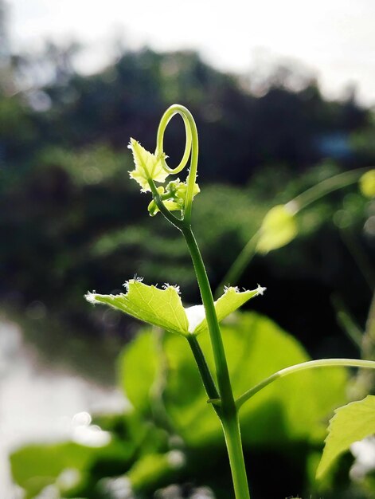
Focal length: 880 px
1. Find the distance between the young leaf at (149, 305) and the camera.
0.305 m
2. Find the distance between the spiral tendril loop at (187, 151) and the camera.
0.320 m
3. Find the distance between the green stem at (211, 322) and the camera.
0.293 m
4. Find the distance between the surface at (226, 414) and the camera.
0.297 m
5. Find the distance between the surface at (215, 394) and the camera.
0.299 m
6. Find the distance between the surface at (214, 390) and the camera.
0.298 m
